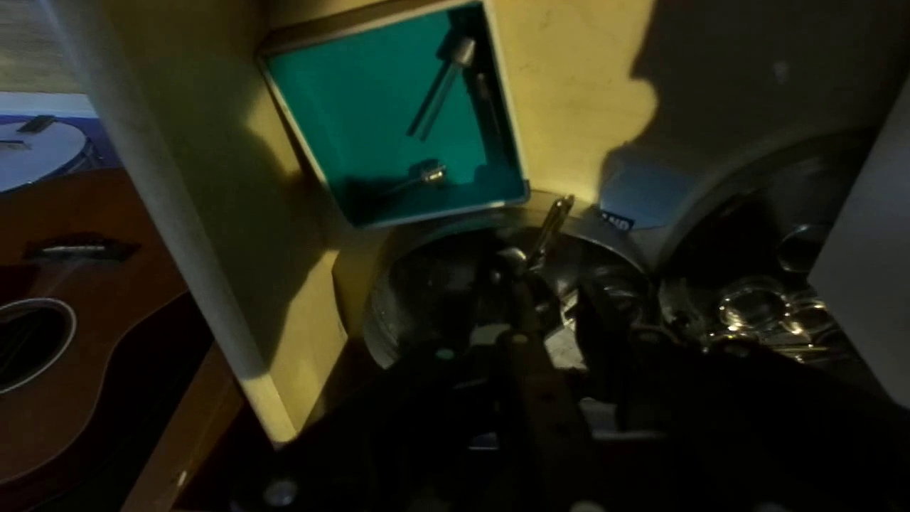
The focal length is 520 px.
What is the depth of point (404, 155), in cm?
18.5
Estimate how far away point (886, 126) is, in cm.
15.8
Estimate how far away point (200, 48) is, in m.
0.129
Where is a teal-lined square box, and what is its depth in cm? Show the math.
Position in the image: (326, 100)
Endpoints: (297, 137), (504, 90)
Size in the image = √((504 - 297)² + (137 - 90)²) = 212 px
Physical size ≈ 7.0 cm
Distance from the camera = focal length · physical size / size in the image = 520 · 7.0 / 212 = 17.2 cm
